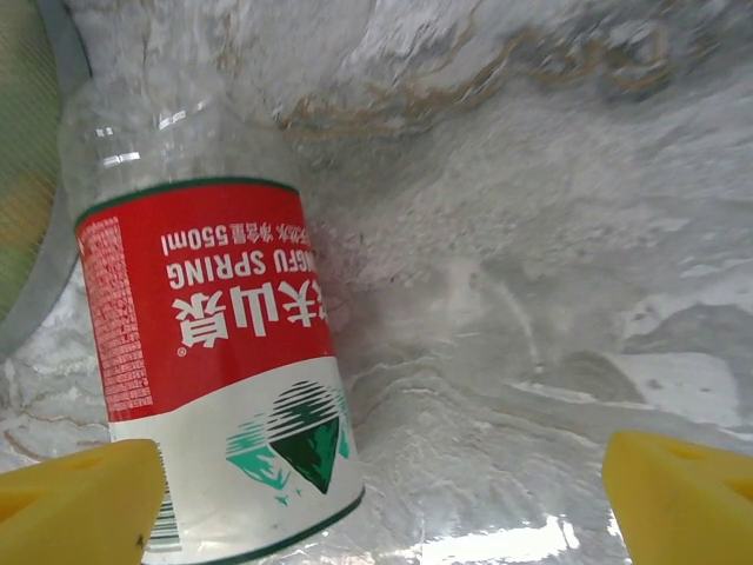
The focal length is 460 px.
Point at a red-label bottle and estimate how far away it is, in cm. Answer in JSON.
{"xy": [212, 353], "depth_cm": 10.9}
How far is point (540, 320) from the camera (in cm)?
14.3
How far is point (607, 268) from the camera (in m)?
0.138
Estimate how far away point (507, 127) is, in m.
0.146
